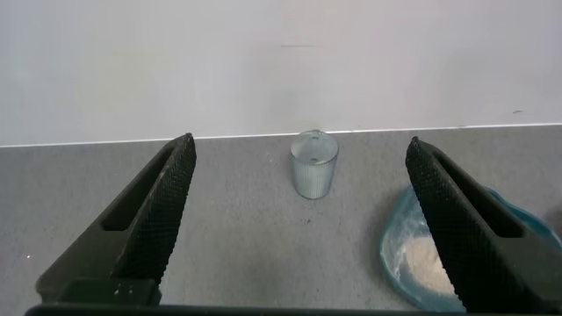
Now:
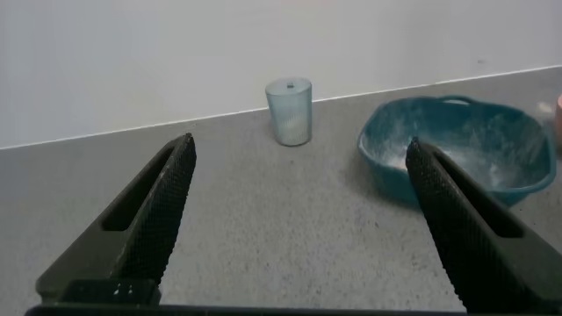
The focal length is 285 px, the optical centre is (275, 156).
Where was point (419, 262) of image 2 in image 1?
out of view
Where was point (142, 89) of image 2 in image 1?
[157, 105]
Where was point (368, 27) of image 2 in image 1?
[406, 69]
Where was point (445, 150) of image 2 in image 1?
hidden
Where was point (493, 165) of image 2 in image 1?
hidden
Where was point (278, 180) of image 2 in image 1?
[295, 244]
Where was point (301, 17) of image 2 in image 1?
[335, 54]
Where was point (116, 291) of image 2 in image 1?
on the gripper
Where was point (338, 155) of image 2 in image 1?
[355, 219]
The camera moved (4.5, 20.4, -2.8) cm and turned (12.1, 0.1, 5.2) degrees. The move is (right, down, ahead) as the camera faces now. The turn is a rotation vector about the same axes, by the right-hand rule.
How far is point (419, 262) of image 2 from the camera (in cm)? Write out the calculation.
Match in image 1: out of view, so can't triangulate
Depth by eye ≈ 31.4 cm
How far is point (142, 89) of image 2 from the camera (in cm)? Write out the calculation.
Match in image 1: (157, 105)
Lens distortion: small
Without the rotation = (157, 105) rotated by (-12.1, -0.1, -5.2) degrees = (156, 176)
Shift in y = 176 − 89 = 87 px
Pixels from centre = 176 − 156 = 20 px
Depth = (focal length × move down − pixels from centre × move ahead) ÷ shift = (285 × 20.4 − 20 × (-2.8)) ÷ 87 = (5814 − (-56)) ÷ 87 = 5870 ÷ 87 = 67.5 cm
